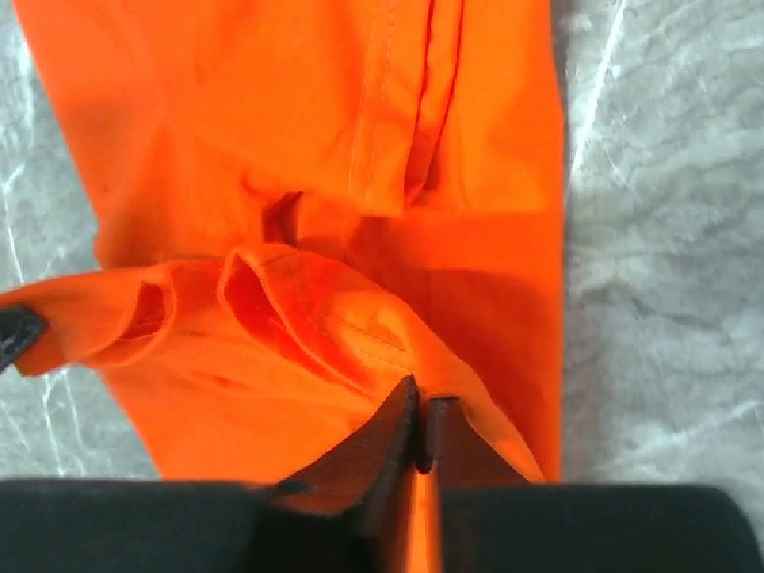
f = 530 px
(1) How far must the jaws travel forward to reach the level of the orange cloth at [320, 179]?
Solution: 6.5 centimeters
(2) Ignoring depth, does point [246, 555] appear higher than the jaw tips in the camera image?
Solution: no
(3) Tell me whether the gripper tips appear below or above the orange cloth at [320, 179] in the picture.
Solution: below
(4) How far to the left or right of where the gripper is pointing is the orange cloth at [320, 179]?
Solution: left: 3.6 centimeters
